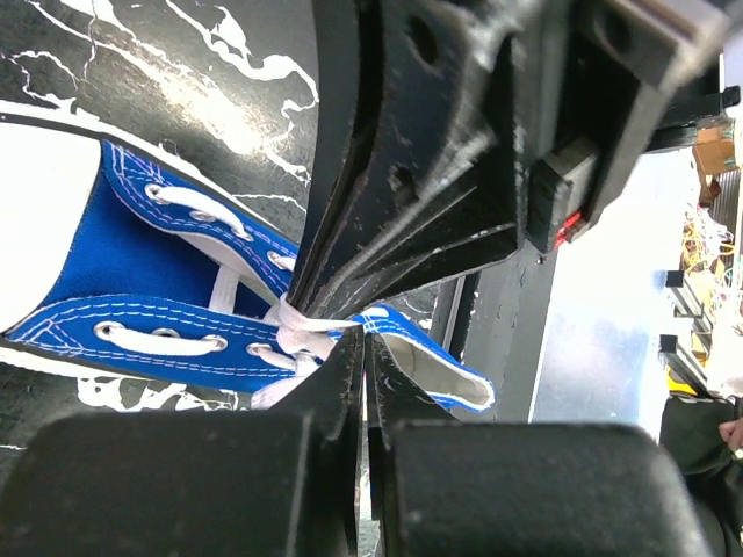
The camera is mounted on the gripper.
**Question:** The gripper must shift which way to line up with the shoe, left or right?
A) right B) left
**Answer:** B) left

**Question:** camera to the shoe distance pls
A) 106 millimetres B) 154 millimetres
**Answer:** B) 154 millimetres

